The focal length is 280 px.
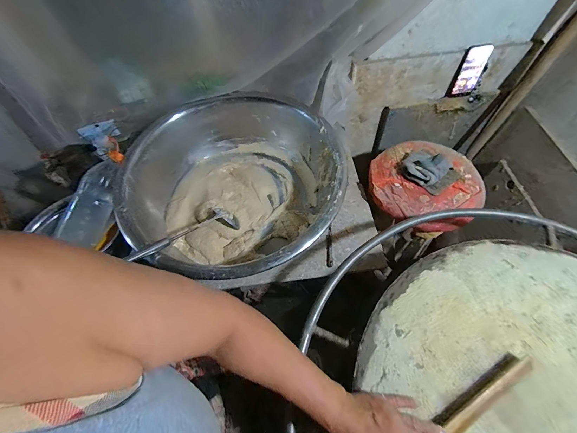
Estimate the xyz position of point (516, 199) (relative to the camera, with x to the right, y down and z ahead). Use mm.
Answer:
(811, -61, 987)

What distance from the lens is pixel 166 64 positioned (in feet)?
2.861

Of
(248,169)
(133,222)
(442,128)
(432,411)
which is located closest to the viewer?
(432,411)

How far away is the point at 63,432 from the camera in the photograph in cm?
15.2

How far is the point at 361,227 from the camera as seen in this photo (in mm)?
824

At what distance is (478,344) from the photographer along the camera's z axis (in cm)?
46.8

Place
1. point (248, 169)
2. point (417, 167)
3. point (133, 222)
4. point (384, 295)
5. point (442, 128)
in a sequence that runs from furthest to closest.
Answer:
1. point (442, 128)
2. point (248, 169)
3. point (417, 167)
4. point (133, 222)
5. point (384, 295)

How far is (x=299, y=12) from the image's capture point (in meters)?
0.736

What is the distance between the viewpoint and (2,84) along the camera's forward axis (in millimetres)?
861

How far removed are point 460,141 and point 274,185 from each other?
79.7cm

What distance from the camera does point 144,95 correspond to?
3.004 feet

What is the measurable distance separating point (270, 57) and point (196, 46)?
246 mm

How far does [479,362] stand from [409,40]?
848mm

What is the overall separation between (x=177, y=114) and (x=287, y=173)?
1.280 ft

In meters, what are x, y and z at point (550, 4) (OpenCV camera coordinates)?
(0.740, -0.598, 0.781)

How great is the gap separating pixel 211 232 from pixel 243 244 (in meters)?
0.101

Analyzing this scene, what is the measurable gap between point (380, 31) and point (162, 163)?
2.414 ft

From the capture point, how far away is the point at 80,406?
162mm

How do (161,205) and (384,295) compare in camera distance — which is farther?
(161,205)

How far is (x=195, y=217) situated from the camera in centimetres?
83.7

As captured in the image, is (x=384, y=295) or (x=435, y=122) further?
(x=435, y=122)

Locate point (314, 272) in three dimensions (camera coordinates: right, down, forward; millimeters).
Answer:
(72, 155, 767)

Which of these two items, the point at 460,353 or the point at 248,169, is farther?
the point at 248,169
